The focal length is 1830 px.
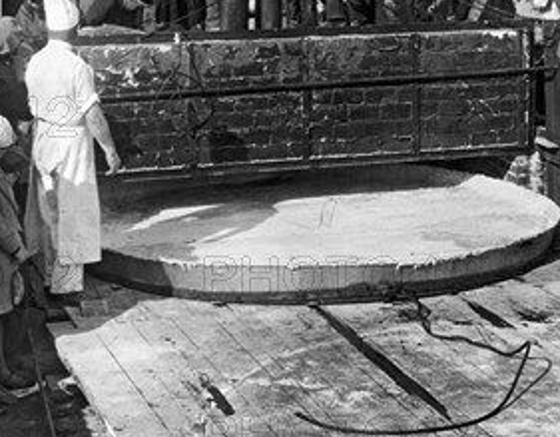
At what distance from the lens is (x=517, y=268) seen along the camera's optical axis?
450 inches

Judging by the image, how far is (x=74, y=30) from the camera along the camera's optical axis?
1109 cm

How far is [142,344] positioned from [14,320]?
95 centimetres

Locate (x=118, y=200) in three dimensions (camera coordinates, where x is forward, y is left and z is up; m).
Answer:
(12.96, 1.13, 0.13)

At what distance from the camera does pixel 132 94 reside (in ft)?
39.8

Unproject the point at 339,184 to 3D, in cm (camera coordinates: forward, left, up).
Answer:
(1339, -44, 25)

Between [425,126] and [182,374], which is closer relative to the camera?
[182,374]

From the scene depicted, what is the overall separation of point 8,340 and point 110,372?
129 centimetres

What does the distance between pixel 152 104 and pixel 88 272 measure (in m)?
1.31

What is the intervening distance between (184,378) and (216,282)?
4.88 feet

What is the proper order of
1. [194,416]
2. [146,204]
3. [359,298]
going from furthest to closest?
[146,204]
[359,298]
[194,416]

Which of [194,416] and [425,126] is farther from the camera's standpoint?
[425,126]

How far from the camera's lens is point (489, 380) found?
9347 mm

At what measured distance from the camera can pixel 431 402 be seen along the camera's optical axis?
29.6ft

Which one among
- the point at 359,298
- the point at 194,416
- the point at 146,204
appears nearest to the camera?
the point at 194,416

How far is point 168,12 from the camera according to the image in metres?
17.5

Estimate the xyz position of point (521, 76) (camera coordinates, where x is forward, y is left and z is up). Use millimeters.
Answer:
(13045, -1730, 1017)

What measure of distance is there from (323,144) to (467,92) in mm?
1142

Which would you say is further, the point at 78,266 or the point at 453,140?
the point at 453,140

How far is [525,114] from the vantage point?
43.1 feet

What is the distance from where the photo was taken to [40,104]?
10880 millimetres

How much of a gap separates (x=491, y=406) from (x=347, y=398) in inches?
28.3

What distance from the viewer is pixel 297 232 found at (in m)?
11.8
